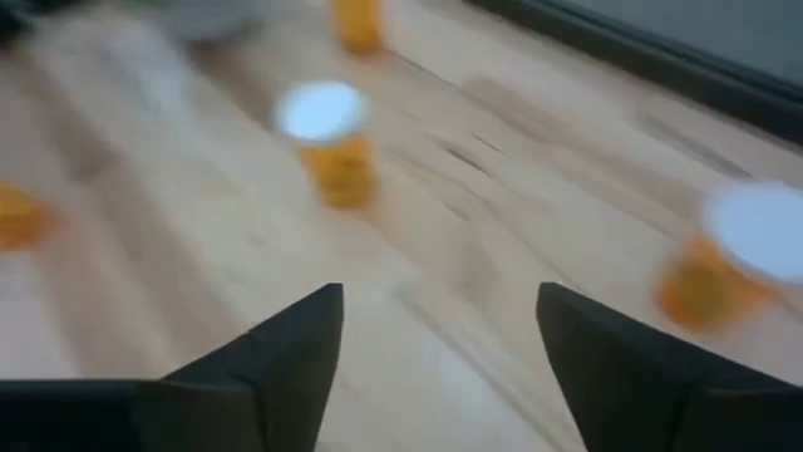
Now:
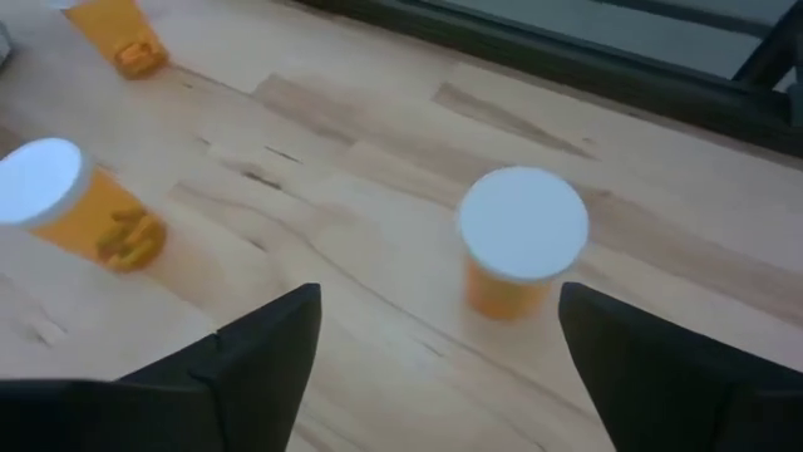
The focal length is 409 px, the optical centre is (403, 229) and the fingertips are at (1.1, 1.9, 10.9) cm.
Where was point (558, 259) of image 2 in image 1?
out of view
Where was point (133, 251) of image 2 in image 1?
[349, 193]
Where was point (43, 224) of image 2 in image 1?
[311, 146]
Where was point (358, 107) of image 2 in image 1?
[556, 115]
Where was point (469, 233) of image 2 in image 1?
[726, 233]
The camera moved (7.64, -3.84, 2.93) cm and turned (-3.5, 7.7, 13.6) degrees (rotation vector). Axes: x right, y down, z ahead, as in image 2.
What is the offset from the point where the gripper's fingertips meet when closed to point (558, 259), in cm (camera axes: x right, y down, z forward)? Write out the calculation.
Match in image 1: out of view, so can't triangulate
Estimated depth ~ 13.6 cm
Right of the camera = (x - centre x) * depth / focal length = (558 - 403) * 13.6 / 409 = 5.2 cm
Down from the camera = (y - centre y) * depth / focal length = (259 - 229) * 13.6 / 409 = 1.0 cm
From the fingertips = (right, down, depth) - fingertips = (5.2, 1.0, 13.6) - (1.1, 1.9, 10.9) = (4.1, -0.9, 2.7) cm
Is that point where the fingertips would close? no
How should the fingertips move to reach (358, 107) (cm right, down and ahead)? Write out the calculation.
Match in image 1: (556, 115)
Lens distortion: small
Without the rotation = (556, 115) rotated by (3.5, -7.7, -13.6) degrees = (466, 66)
Disparity in x = 466 - 358 = 108 px
Pixels from centre = 466 - 403 = 63 px
Depth = (focal length * move right - pixels from centre * move ahead) / disparity = (409 * 7.64 - 63 * 2.93) / 108 = (3124.76 - 184.59) / 108 = 2940.17 / 108 = 27.2 cm
Right of the camera = (x - centre x) * depth / focal length = (358 - 403) * 27.2 / 409 = -3.0 cm
Down from the camera = (y - centre y) * depth / focal length = (107 - 229) * 27.2 / 409 = -8.1 cm
From the fingertips = (right, down, depth) - fingertips = (-3.0, -8.1, 27.2) - (1.1, 1.9, 10.9) = (-4.1, -10.0, 16.3) cm
Is that point where the fingertips would close? no
